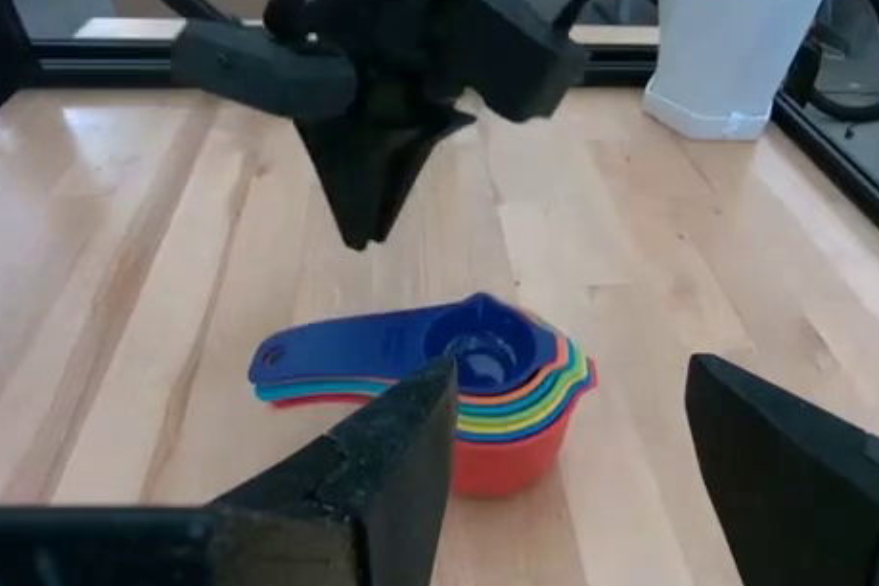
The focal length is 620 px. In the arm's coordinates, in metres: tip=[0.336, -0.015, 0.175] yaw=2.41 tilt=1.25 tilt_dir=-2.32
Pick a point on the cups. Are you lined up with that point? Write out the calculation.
Cups: pixel (512, 403)
Spot straight below the gripper: below the image
Offset right in the image ≈ -0.004 m
Offset up in the image ≈ 0.093 m
Image right, in the arm's axes = (cos(yaw), sin(yaw)) = (cos(2.41), sin(2.41)) = (-0.744, 0.668)
Image up, in the arm's axes = (-sin(yaw), cos(yaw)) = (-0.668, -0.744)
Move = offset right * image right + offset up * image up = -0.004 * (-0.744, 0.668) + 0.093 * (-0.668, -0.744) = (-0.059, -0.072) m
New position = tip + move = (0.336, -0.015) + (-0.059, -0.072) = (0.277, -0.087) m
Distance to move = sqrt((-0.059)^2 + (-0.072)^2) = 0.093 m
Lined up (within 0.02 m)? 0.093 >= 0.02, so no
